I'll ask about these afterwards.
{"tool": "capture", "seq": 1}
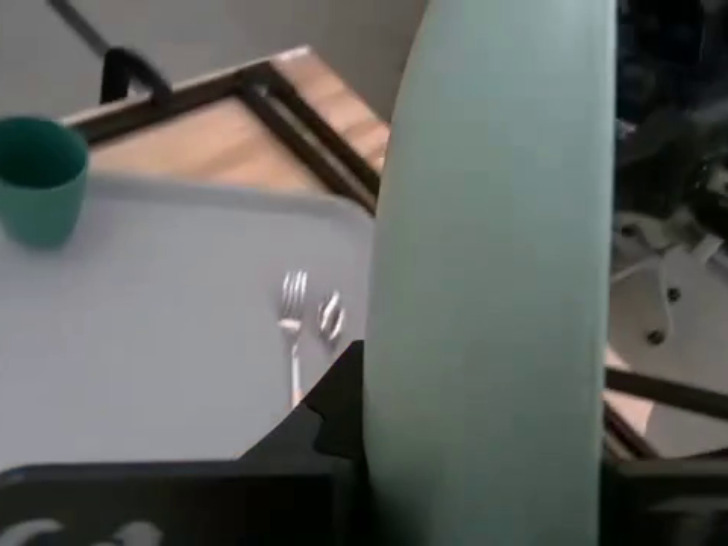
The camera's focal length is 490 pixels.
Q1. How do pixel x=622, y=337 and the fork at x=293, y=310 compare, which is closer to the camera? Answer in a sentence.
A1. Looking at pixel x=622, y=337 and the fork at x=293, y=310, what sits nearer the lens is the fork at x=293, y=310.

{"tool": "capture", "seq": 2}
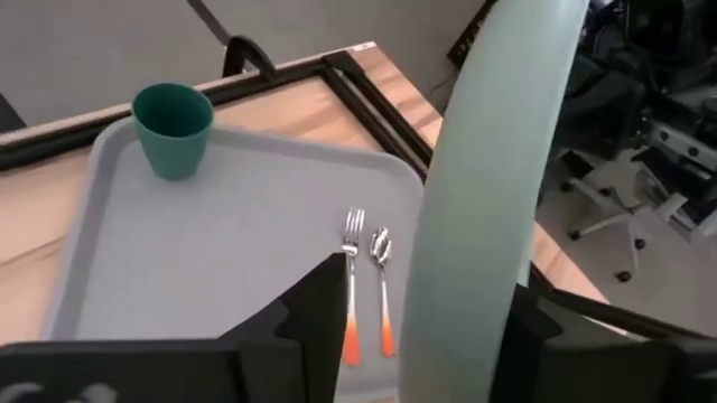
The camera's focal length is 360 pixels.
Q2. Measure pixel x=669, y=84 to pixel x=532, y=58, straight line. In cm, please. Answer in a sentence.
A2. The actual distance between pixel x=669, y=84 and pixel x=532, y=58 is close to 25.2 centimeters.

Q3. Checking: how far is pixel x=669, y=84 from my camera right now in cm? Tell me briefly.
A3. The depth of pixel x=669, y=84 is 24.3 centimeters.

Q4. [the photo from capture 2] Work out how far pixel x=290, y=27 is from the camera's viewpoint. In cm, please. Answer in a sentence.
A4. Seen from the camera, pixel x=290, y=27 lies at a depth of 192.9 centimeters.

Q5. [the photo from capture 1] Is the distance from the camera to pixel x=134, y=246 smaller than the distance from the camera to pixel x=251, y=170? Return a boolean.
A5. True

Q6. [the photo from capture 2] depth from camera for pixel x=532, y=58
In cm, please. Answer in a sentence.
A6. From the look of it, pixel x=532, y=58 is 7.0 centimeters from the camera.

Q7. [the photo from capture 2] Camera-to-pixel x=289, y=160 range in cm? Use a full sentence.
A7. The distance from the camera to pixel x=289, y=160 comes out to 53.9 centimeters.

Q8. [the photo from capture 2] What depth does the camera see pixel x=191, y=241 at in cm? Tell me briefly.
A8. The depth at pixel x=191, y=241 is 42.7 centimeters.

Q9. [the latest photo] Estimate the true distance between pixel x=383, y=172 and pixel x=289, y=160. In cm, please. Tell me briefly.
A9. The distance of pixel x=383, y=172 from pixel x=289, y=160 is about 15.7 centimeters.

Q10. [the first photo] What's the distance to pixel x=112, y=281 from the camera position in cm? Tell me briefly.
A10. Measured from the camera, pixel x=112, y=281 is 45.4 centimeters away.

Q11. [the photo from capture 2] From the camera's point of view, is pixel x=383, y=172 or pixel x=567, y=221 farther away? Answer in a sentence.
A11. Between pixel x=567, y=221 and pixel x=383, y=172, the object deeper in the scene is pixel x=567, y=221.

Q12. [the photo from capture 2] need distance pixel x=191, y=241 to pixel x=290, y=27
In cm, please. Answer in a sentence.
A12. A straight line from pixel x=191, y=241 to pixel x=290, y=27 would be 181.0 centimeters long.

